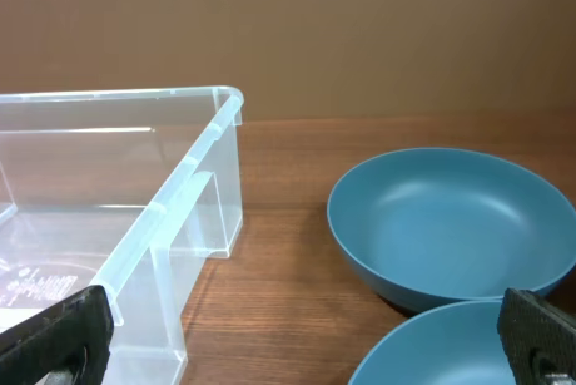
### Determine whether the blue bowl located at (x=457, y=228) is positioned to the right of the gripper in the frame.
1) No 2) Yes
2) Yes

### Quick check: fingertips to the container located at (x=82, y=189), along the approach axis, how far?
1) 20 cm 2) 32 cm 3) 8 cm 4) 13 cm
2) 32 cm

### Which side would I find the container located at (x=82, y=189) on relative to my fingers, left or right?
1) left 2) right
1) left

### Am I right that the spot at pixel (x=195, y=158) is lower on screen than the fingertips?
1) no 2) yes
1) no

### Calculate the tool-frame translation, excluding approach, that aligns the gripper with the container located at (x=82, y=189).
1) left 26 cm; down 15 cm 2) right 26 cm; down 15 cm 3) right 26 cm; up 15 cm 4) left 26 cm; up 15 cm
1) left 26 cm; down 15 cm

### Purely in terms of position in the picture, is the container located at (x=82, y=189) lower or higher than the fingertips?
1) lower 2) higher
2) higher

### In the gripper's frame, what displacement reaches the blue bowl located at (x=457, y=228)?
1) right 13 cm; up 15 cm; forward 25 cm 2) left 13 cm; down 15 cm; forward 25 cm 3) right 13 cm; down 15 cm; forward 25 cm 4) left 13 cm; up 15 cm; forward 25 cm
3) right 13 cm; down 15 cm; forward 25 cm

